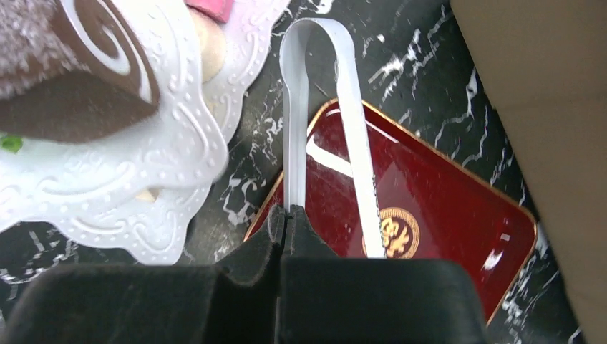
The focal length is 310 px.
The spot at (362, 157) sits 12.1cm from the camera.
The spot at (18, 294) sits 3.1cm from the camera.
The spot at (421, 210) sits 28.5cm from the camera.
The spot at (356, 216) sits 27.6cm from the camera.
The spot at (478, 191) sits 28.8cm from the camera.
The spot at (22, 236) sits 24.1cm from the camera.
